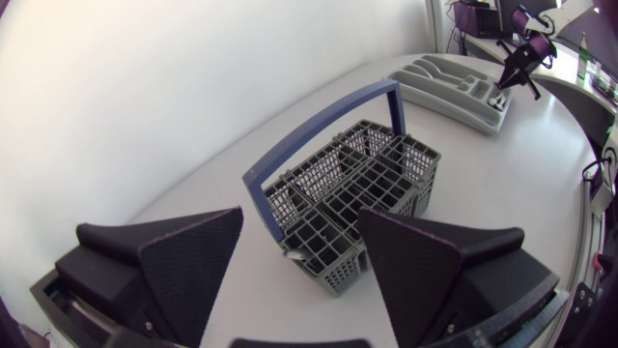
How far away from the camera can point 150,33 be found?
39.6cm

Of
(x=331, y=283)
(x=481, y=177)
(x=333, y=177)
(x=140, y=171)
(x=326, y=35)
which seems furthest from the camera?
(x=326, y=35)

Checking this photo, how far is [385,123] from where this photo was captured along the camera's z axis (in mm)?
510

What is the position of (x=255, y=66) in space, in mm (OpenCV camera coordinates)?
(-134, -276, 611)

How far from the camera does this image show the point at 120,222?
0.518 m

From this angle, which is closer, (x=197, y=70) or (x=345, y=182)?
(x=345, y=182)

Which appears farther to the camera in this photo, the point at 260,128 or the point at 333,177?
the point at 260,128

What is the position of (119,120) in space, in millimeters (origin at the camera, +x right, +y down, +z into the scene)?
(-484, -100, 433)

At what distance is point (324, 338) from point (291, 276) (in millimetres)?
115

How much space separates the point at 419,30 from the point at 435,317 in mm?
1413

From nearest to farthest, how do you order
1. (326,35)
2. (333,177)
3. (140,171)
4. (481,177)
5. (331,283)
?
1. (331,283)
2. (333,177)
3. (481,177)
4. (140,171)
5. (326,35)

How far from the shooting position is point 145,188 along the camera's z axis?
547 mm

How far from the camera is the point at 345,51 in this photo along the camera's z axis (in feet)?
2.544

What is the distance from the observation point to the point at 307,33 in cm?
65.7

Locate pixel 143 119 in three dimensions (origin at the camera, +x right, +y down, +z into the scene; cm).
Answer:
(-42.5, -10.4, 47.8)

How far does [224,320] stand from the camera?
268mm

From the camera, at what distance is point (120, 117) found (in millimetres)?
433

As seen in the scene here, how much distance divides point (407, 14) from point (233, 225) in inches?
50.30

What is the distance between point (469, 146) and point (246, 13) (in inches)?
26.39

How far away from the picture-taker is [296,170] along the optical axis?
30.6 centimetres

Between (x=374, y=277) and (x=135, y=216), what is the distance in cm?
69.7

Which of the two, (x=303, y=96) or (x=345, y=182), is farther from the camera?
(x=303, y=96)

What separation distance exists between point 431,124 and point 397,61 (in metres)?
0.457
